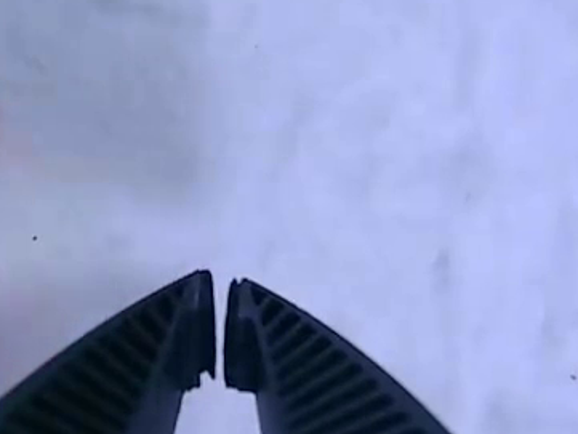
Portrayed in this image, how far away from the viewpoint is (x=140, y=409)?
0.095 metres

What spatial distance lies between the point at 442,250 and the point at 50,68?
0.085 m

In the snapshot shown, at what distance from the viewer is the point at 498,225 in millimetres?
144

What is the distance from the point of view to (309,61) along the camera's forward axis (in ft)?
0.440

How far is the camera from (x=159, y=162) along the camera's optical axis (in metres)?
0.142

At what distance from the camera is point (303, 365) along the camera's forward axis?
102 mm

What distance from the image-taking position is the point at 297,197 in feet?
0.471

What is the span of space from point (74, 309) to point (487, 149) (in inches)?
3.59

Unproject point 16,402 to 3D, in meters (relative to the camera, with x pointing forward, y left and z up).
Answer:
(0.092, 0.035, -0.024)

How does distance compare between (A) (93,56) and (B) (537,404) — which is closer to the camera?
(A) (93,56)

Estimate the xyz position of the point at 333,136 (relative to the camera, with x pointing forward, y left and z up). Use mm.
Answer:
(139, -9, 15)

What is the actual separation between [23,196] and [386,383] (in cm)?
8.7

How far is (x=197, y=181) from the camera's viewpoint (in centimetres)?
14.3

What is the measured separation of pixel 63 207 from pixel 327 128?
2.22 inches

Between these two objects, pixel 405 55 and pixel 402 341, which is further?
pixel 402 341

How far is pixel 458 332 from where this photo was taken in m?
0.152

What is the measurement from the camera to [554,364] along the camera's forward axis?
0.154 meters

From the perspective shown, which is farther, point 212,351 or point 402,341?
point 402,341

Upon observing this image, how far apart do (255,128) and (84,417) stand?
67 millimetres

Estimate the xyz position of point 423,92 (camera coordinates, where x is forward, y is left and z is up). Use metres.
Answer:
(0.135, -0.025, 0.023)

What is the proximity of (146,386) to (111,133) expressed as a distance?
5.9 centimetres
